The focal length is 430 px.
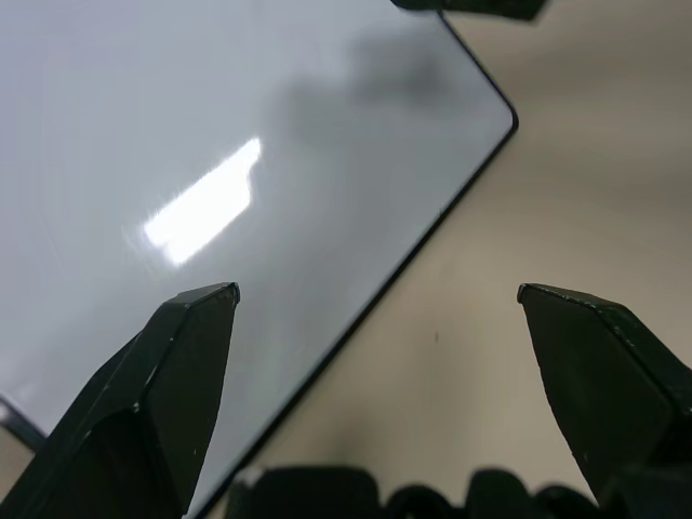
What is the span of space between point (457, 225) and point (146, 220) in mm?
144

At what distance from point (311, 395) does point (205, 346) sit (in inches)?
3.55

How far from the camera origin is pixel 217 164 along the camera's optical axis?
0.166m

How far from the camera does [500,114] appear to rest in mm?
258

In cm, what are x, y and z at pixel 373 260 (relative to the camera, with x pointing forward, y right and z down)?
(19.0, 1.2, -0.1)

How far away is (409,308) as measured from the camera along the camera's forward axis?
187 millimetres

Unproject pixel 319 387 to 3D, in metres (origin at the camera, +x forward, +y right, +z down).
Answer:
(0.164, -0.010, 0.048)

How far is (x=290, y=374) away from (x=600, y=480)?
0.108 meters

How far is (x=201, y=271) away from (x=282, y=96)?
0.087 m

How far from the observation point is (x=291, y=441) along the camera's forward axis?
153 millimetres

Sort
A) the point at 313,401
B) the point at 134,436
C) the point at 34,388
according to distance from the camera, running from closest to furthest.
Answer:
the point at 134,436 < the point at 34,388 < the point at 313,401

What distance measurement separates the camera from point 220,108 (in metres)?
0.173

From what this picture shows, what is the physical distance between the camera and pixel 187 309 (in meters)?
0.075

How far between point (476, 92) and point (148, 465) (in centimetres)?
25.2

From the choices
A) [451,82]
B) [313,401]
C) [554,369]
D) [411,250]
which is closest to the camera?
[554,369]

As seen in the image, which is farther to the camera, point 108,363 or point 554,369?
point 554,369

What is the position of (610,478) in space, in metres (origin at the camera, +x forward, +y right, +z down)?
(0.070, 0.044, 0.036)

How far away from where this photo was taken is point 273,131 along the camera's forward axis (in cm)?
18.1

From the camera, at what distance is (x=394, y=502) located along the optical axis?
0.056m

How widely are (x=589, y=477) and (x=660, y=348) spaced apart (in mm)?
27

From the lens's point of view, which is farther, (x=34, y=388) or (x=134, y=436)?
(x=34, y=388)

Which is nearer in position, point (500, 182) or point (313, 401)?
point (313, 401)

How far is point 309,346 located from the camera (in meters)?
0.166
